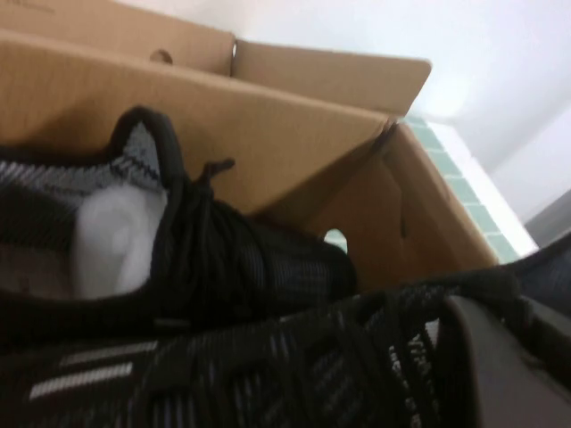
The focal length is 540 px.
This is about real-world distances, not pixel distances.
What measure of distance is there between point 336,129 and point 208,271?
11.8 cm

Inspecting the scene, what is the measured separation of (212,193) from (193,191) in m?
0.017

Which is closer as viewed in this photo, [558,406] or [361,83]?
[558,406]

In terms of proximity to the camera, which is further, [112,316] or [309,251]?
[309,251]

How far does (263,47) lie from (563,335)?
37.5 centimetres

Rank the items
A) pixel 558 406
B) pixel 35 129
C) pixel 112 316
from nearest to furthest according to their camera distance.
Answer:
1. pixel 558 406
2. pixel 112 316
3. pixel 35 129

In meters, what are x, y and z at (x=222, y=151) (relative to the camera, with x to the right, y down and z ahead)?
(-0.030, -0.035, 0.270)

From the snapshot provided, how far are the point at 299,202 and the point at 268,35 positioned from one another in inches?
8.07

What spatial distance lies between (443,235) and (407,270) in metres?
0.033

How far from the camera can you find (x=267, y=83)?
413mm

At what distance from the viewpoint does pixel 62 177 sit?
22.8cm

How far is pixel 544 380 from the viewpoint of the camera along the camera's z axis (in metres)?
0.075

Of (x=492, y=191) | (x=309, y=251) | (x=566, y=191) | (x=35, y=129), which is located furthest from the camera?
(x=566, y=191)

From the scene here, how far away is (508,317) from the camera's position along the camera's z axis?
0.098m

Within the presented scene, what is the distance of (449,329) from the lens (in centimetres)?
11.0

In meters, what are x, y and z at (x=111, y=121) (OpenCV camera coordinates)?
(-0.072, -0.042, 0.228)

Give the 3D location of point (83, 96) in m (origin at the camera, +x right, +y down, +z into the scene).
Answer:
(-0.079, -0.050, 0.215)

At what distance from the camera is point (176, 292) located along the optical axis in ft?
0.673

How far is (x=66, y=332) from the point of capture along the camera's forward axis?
186 millimetres

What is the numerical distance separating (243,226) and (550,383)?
19.7cm

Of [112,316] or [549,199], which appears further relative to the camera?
[549,199]

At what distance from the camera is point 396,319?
11.0 cm

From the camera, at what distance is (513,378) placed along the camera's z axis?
75mm
